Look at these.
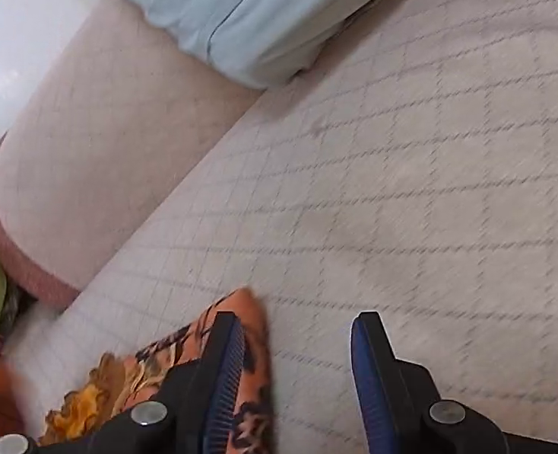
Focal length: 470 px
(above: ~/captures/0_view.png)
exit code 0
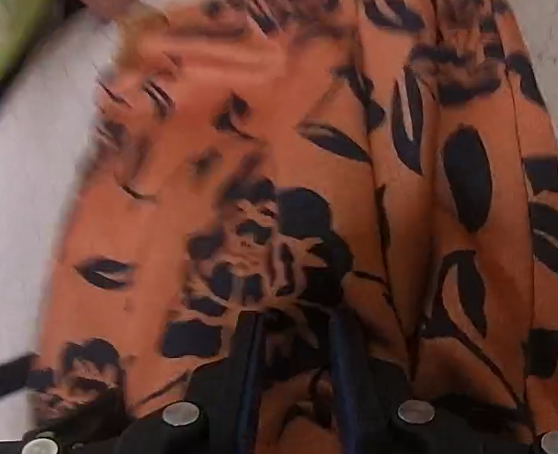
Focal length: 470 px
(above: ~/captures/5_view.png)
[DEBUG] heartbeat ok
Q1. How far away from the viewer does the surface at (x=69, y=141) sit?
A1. 38.0 centimeters

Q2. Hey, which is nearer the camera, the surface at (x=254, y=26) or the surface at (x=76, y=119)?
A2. the surface at (x=254, y=26)

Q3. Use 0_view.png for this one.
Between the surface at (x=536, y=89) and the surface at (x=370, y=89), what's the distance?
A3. 14.4 centimeters

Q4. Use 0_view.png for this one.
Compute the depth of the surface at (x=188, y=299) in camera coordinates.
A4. 37.6 centimeters

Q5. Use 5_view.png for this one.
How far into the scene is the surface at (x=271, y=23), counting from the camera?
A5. 19.1 centimeters

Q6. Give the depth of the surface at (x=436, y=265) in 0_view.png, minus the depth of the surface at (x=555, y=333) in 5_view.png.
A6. 12.1 centimeters

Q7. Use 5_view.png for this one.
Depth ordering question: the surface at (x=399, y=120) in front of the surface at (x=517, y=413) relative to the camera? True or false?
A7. false

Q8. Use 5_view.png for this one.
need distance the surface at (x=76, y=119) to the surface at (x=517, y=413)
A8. 41.2 centimeters

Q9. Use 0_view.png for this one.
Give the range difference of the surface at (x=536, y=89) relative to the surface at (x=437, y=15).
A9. -10.3 centimeters

